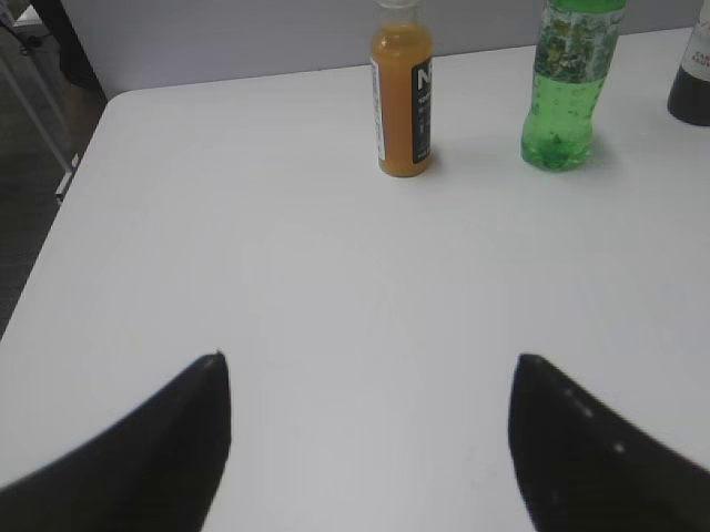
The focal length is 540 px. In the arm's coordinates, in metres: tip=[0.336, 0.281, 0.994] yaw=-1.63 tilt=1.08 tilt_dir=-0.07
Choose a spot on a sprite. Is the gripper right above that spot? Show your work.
Sprite: at (580, 28)
Going straight down, the gripper lands: below the image
Offset right in the image ≈ 0.147 m
Offset up in the image ≈ 0.305 m
Image right, in the arm's axes = (cos(yaw), sin(yaw)) = (cos(-1.63), sin(-1.63)) = (-0.059, -0.998)
Image up, in the arm's axes = (-sin(yaw), cos(yaw)) = (0.998, -0.059)
Move = offset right × image right + offset up × image up = 0.147 × (-0.059, -0.998) + 0.305 × (0.998, -0.059) = (0.296, -0.165) m
New position = tip + move = (0.336, 0.281) + (0.296, -0.165) = (0.632, 0.116) m
Length of the move = √(0.296² + (-0.165)²) = 0.339 m
Lined up (within 0.02 m)? 0.339 ≥ 0.02, so no
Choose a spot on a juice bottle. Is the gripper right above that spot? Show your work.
Juice bottle: at (403, 47)
Going straight down, the gripper lands: below the image
Offset right in the image ≈ 0.030 m
Offset up in the image ≈ 0.322 m
Image right, in the arm's axes = (cos(yaw), sin(yaw)) = (cos(-1.63), sin(-1.63)) = (-0.059, -0.998)
Image up, in the arm's axes = (-sin(yaw), cos(yaw)) = (0.998, -0.059)
Move = offset right × image right + offset up × image up = 0.030 × (-0.059, -0.998) + 0.322 × (0.998, -0.059) = (0.320, -0.049) m
New position = tip + move = (0.336, 0.281) + (0.320, -0.049) = (0.656, 0.232) m
Length of the move = √(0.320² + (-0.049)²) = 0.324 m
Lined up (within 0.02 m)? 0.324 ≥ 0.02, so no
